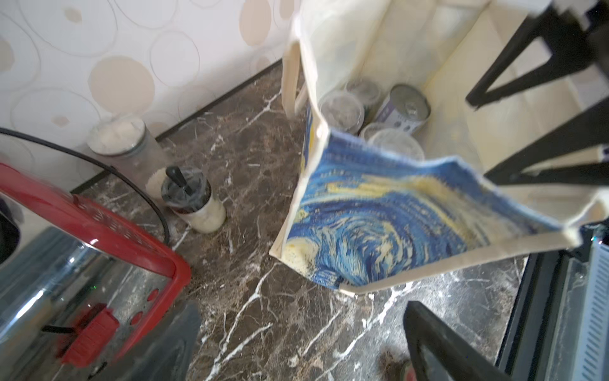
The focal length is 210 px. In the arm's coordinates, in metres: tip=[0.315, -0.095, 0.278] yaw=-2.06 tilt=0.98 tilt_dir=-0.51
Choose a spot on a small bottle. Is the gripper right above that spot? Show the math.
Small bottle: at (189, 196)
Where the gripper would land: (297, 315)
Gap right in the picture ≈ -0.151 m
Gap up in the picture ≈ 0.135 m
Picture right, in the arm's axes = (cos(yaw), sin(yaw)) = (cos(-2.06), sin(-2.06)) = (-0.470, -0.883)
Picture up, in the arm's axes = (-sin(yaw), cos(yaw)) = (0.883, -0.470)
Move = gap right × picture right + gap up × picture up = -0.151 × (-0.470, -0.883) + 0.135 × (0.883, -0.470) = (0.190, 0.070) m
New position = tip + move = (0.315, -0.095) + (0.190, 0.070) = (0.505, -0.025) m
Distance to move = √(0.190² + 0.070²) = 0.202 m
Lined up (within 0.02 m)? 0.202 ≥ 0.02, so no
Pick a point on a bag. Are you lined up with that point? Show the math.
Bag: at (390, 220)
Where the gripper would land: (297, 315)
Gap right in the picture ≈ 0.085 m
Gap up in the picture ≈ 0.071 m
Picture right, in the arm's axes = (cos(yaw), sin(yaw)) = (cos(-2.06), sin(-2.06)) = (-0.470, -0.883)
Picture up, in the arm's axes = (-sin(yaw), cos(yaw)) = (0.883, -0.470)
Move = gap right × picture right + gap up × picture up = 0.085 × (-0.470, -0.883) + 0.071 × (0.883, -0.470) = (0.023, -0.108) m
New position = tip + move = (0.315, -0.095) + (0.023, -0.108) = (0.338, -0.203) m
Distance to move = √(0.023² + (-0.108)²) = 0.110 m
Lined up (within 0.02 m)? 0.110 ≥ 0.02, so no
